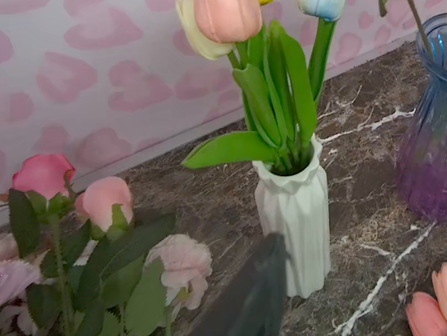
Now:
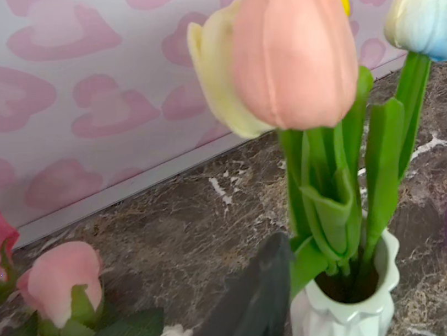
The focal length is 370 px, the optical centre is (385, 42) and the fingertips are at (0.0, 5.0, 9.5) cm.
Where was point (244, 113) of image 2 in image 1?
[202, 38]
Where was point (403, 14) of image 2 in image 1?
out of view
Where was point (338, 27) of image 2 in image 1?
out of view
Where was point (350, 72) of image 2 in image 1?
[250, 13]
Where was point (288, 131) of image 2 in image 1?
[229, 49]
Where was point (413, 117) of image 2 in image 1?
[321, 55]
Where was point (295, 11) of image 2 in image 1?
out of view
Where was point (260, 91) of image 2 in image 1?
[204, 20]
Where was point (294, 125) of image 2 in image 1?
[223, 39]
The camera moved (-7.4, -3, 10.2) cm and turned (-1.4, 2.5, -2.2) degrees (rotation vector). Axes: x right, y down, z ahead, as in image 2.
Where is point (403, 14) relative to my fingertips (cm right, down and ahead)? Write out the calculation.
Same point in image 1: out of view, so can't triangulate
Depth by eye ≈ 15.0 cm
Right of the camera ≈ 0.8 cm
Down from the camera ≈ -1.0 cm
Offset = (right, down, depth) − fingertips = (0.8, -1.0, 15.0) − (0.0, 5.0, 9.5) = (0.8, -6.0, 5.5) cm
Between the fingers? no
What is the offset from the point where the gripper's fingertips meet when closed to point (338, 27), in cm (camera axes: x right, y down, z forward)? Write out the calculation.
Same point in image 1: out of view, so can't triangulate
Depth by eye ≈ 9.9 cm
Right of the camera = (x − centre x) × depth / focal length = (338 − 385) × 9.9 / 370 = -1.3 cm
Down from the camera = (y − centre y) × depth / focal length = (27 − 42) × 9.9 / 370 = -0.4 cm
Offset = (right, down, depth) − fingertips = (-1.3, -0.4, 9.9) − (0.0, 5.0, 9.5) = (-1.3, -5.4, 0.4) cm
Between the fingers? no
